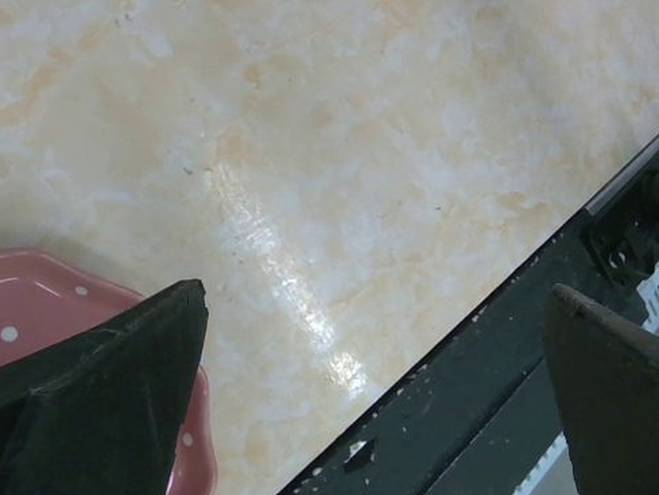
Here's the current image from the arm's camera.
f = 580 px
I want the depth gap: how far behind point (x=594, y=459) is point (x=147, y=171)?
My estimate is 20.3 cm.
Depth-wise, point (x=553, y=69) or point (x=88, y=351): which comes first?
That's point (x=88, y=351).
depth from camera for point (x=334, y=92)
The depth is 37.0 cm.
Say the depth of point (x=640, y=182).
Around 48.6 cm.
